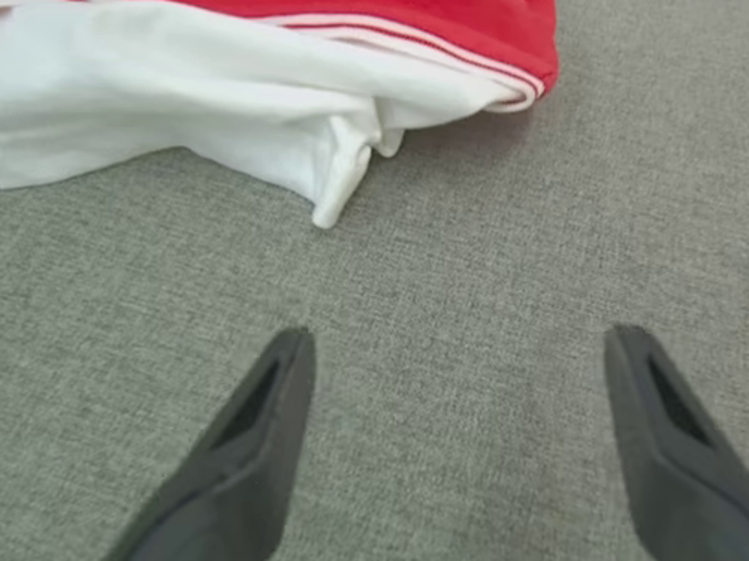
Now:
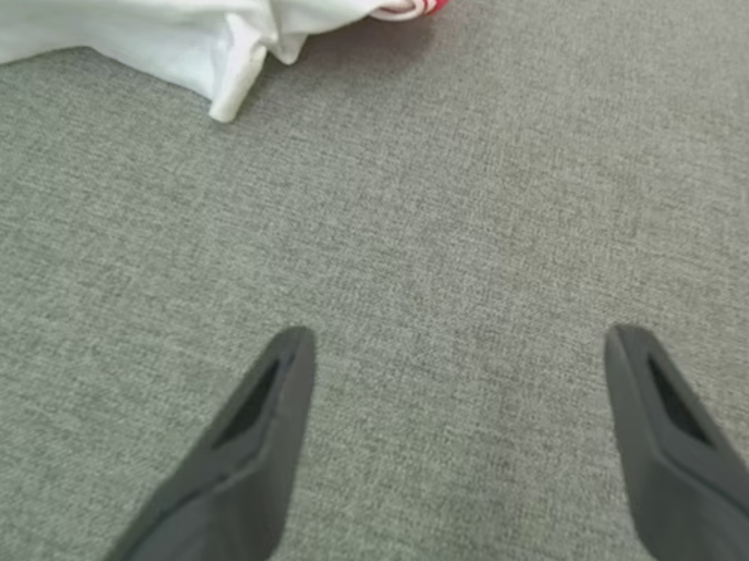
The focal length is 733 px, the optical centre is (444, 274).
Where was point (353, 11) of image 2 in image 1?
[463, 106]
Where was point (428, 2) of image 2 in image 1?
[537, 89]
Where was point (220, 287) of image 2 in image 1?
[332, 417]
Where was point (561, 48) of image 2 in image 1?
[668, 117]
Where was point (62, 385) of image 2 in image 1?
hidden
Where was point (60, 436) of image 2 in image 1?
out of view
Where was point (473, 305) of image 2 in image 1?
[600, 429]
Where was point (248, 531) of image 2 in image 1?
on the gripper
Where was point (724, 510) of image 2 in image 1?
on the gripper
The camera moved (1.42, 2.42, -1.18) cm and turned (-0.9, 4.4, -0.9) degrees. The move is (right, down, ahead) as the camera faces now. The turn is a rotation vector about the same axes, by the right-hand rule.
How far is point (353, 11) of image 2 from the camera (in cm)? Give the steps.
In image 1: (463, 106)
Lens distortion: small
Corrected for the turn = (463, 106) rotated by (0.9, -4.4, 0.9) degrees = (409, 94)
Disparity in y = 94 - 11 = 83 px
Pixels from centre = 94 - 274 = -180 px
Depth = (focal length × move down - pixels from centre × move ahead) / disparity = (733 × 2.42 - (-180) × (-1.18)) / 83 = (1773.86 - 212.4) / 83 = 1561.46 / 83 = 18.8 cm
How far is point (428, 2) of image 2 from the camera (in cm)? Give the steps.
In image 1: (537, 89)
Lens distortion: small
Corrected for the turn = (537, 89) rotated by (0.9, -4.4, 0.9) degrees = (483, 79)
Disparity in y = 79 - 2 = 77 px
Pixels from centre = 79 - 274 = -195 px
Depth = (focal length × move down - pixels from centre × move ahead) / disparity = (733 × 2.42 - (-195) × (-1.18)) / 77 = (1773.86 - 230.1) / 77 = 1543.76 / 77 = 20.0 cm
